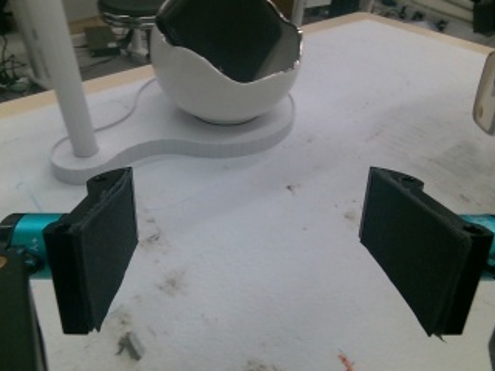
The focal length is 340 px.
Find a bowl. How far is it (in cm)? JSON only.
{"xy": [225, 48], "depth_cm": 28.9}
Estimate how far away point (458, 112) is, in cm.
39.3
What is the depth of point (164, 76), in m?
0.28
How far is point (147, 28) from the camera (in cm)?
104.2
